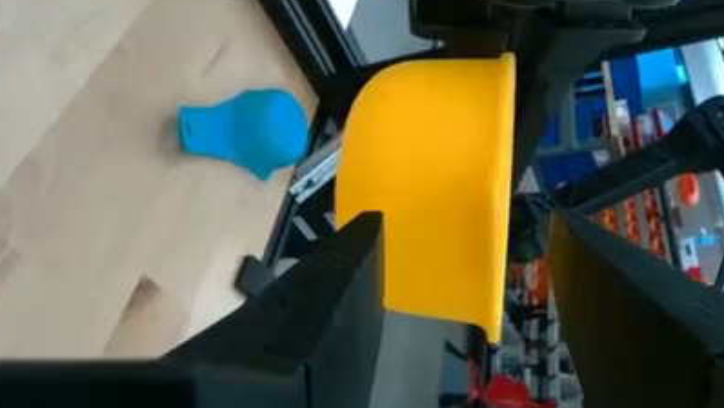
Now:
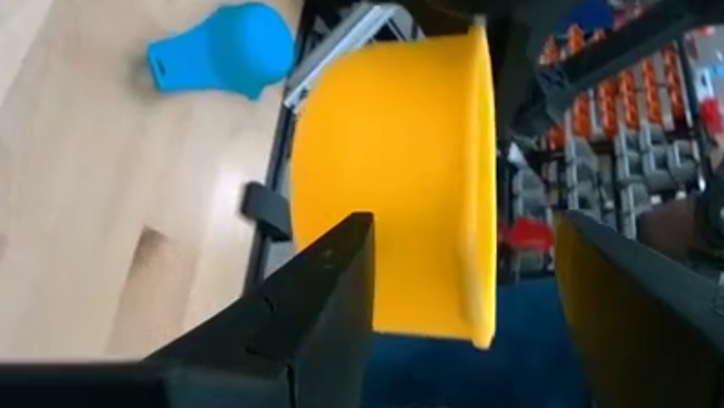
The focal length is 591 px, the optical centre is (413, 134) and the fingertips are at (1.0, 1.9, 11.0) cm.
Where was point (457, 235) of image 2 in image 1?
[481, 228]
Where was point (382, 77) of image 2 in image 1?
[426, 86]
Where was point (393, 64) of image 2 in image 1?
[435, 76]
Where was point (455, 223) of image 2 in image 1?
[479, 217]
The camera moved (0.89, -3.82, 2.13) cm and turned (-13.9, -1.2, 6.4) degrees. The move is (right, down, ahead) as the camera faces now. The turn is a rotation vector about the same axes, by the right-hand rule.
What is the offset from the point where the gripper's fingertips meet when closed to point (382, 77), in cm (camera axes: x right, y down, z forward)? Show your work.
Match in image 1: (426, 86)
Lens distortion: small
With the camera's turn undone = (426, 86) rotated by (13.9, 1.2, -6.4) degrees = (425, -66)
Parallax in y = -66 - 77 = -143 px
Pixels from centre = -66 - 134 = -200 px
Depth = (focal length × move down - pixels from centre × move ahead) / parallax = (591 × (-3.82) - (-200) × 2.13) / (-143) = (-2257.62 - (-426)) / (-143) = -1831.62 / (-143) = 12.8 cm
Right of the camera = (x - centre x) × depth / focal length = (382 - 413) × 12.8 / 591 = -0.7 cm
Down from the camera = (y - centre y) × depth / focal length = (77 - 134) × 12.8 / 591 = -1.2 cm
From the fingertips = (right, down, depth) - fingertips = (-0.7, -1.2, 12.8) - (1.0, 1.9, 11.0) = (-1.7, -3.1, 1.8) cm
Would the fingertips close on that exact spot? no
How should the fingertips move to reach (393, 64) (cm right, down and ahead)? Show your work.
Match in image 1: (435, 76)
Lens distortion: small
With the camera's turn undone = (435, 76) rotated by (13.9, 1.2, -6.4) degrees = (434, -78)
Parallax in y = -78 - 64 = -142 px
Pixels from centre = -78 - 134 = -212 px
Depth = (focal length × move down - pixels from centre × move ahead) / parallax = (591 × (-3.82) - (-212) × 2.13) / (-142) = (-2257.62 - (-451.56)) / (-142) = -1806.06 / (-142) = 12.7 cm
Right of the camera = (x - centre x) × depth / focal length = (393 - 413) × 12.7 / 591 = -0.4 cm
Down from the camera = (y - centre y) × depth / focal length = (64 - 134) × 12.7 / 591 = -1.5 cm
From the fingertips = (right, down, depth) - fingertips = (-0.4, -1.5, 12.7) - (1.0, 1.9, 11.0) = (-1.4, -3.4, 1.7) cm
Would the fingertips close on that exact spot? no
